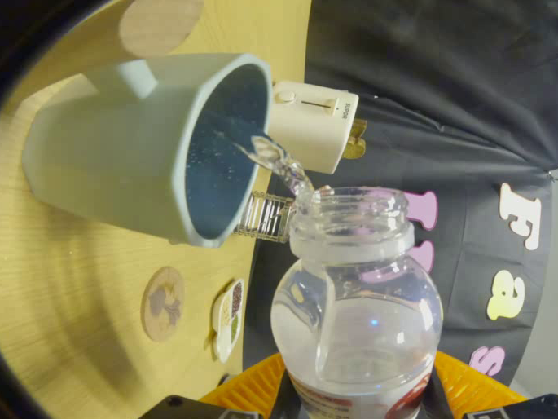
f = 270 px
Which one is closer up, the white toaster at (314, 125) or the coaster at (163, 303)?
coaster
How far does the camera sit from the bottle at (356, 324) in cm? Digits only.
7.4
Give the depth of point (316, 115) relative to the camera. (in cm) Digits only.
40.1
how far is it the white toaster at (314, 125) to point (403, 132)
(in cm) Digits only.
71.0
